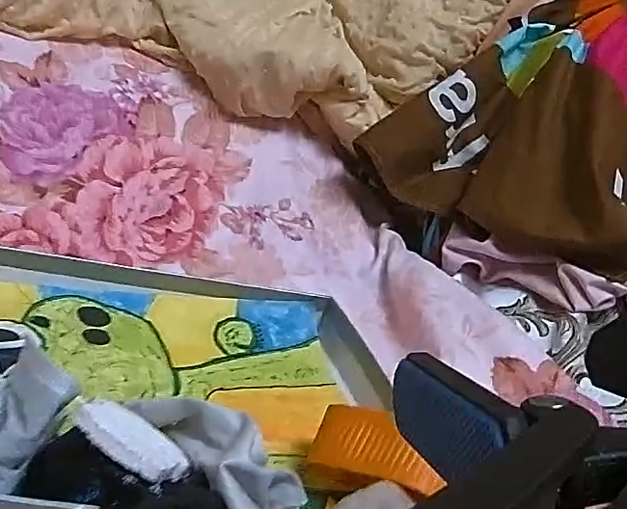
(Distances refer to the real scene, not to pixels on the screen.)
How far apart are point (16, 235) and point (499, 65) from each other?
1.737 feet

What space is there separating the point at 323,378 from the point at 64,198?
0.278 m

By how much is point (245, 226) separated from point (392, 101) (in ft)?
0.769

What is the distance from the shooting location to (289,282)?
64.1 cm

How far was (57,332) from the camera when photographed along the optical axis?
1.610ft

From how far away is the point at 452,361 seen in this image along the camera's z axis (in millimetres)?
549

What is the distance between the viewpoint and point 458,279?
2.274 ft

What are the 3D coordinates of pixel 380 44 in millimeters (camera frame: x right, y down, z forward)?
(82, -238, 809)

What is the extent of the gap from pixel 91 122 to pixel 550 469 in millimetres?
648

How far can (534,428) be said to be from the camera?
0.098m

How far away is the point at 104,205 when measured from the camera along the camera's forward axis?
0.632m

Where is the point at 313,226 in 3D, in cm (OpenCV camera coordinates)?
(0.0, -2.8, 72.5)

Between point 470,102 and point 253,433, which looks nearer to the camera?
point 253,433

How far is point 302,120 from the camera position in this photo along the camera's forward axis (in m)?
0.790

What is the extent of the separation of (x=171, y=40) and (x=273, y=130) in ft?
0.491

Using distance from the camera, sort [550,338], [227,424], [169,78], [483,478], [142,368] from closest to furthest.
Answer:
1. [483,478]
2. [227,424]
3. [142,368]
4. [550,338]
5. [169,78]

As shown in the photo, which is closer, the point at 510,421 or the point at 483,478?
the point at 483,478

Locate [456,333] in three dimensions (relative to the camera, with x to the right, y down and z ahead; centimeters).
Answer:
(12.1, 6.6, 59.7)

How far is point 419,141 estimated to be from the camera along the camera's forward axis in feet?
2.418

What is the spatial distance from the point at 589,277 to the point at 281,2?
1.572 feet

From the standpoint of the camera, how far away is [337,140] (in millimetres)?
798

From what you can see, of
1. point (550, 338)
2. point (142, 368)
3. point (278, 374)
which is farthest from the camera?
point (550, 338)
